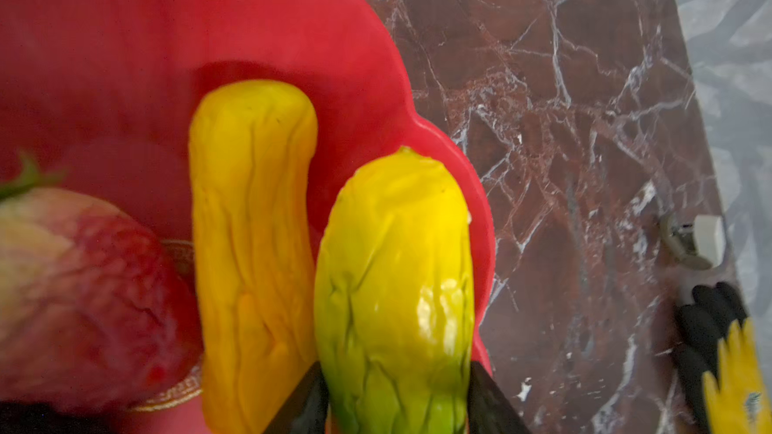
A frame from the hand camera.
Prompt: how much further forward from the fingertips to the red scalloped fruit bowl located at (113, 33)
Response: Close to 4.9 centimeters.

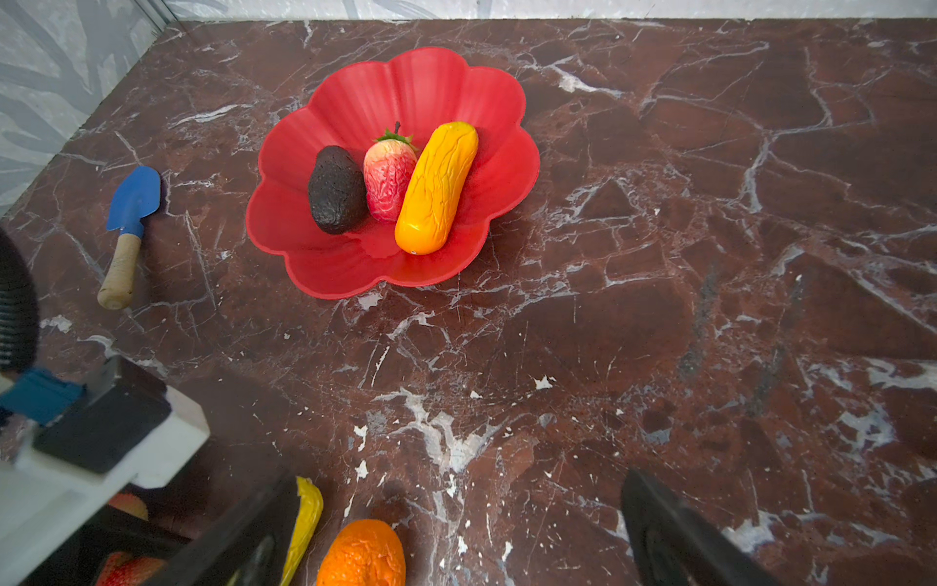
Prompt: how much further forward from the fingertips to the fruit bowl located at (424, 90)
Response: Close to 32.6 centimeters.

